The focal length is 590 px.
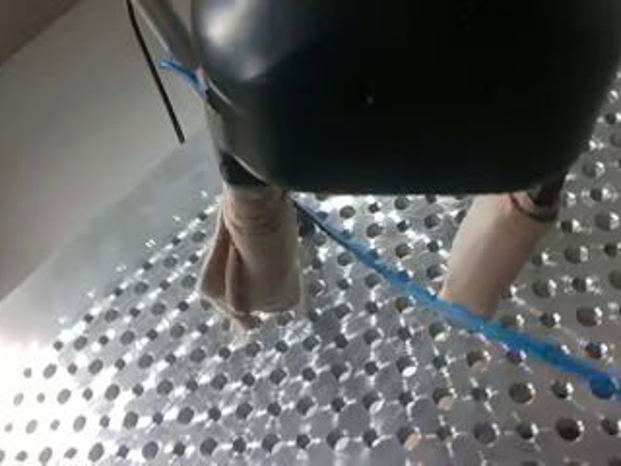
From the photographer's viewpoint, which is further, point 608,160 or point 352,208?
point 352,208

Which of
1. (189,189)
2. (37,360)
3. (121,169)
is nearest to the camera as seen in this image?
(37,360)

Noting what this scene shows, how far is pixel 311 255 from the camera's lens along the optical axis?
11.26 inches

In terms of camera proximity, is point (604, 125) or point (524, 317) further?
point (604, 125)

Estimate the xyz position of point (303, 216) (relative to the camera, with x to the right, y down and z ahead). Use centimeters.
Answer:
(-0.3, -0.8, 30.2)

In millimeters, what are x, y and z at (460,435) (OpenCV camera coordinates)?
(55, 74, 211)

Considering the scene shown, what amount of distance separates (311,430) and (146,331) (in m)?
0.11

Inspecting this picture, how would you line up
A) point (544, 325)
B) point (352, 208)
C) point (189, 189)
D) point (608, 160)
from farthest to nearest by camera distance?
point (189, 189) → point (352, 208) → point (608, 160) → point (544, 325)

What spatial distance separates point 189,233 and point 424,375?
6.20 inches

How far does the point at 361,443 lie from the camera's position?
0.22 metres

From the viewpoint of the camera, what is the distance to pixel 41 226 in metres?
1.55

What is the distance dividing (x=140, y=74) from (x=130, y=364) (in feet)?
5.46

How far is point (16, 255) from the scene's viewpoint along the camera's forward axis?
4.962 feet

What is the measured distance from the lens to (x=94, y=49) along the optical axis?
6.563ft

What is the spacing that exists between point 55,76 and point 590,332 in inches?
81.34

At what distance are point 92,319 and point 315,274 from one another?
125 mm

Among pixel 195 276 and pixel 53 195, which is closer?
pixel 195 276

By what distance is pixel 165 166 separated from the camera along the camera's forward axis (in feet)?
1.21

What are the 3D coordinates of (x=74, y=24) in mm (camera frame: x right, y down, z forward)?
(-825, -731, 2150)

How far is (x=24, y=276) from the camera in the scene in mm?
1460

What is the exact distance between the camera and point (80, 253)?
35.0 cm

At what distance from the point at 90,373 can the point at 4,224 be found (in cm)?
147.8

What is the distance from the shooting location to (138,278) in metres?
0.32
